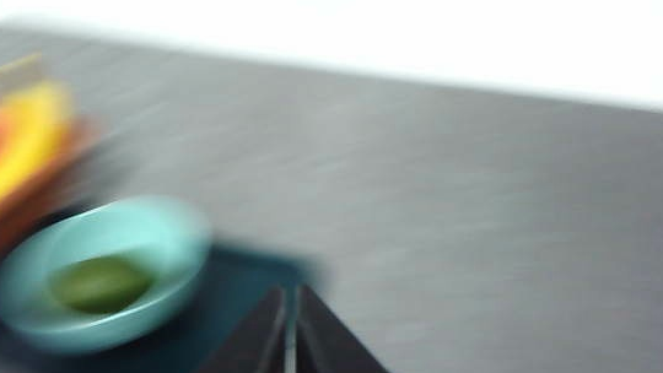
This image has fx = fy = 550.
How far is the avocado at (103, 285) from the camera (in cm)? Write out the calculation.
Real span ~ 7.0 cm
Endpoints: (50, 291), (153, 281)
Span in pixels = sqrt((153 - 50)**2 + (291 - 281)**2) = 103 px
Depth = focal length * real span / span in pixels = 550 * 7.0 / 103 = 37.4 cm
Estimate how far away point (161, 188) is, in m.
0.558
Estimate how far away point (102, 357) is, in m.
0.397
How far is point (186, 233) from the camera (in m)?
0.420
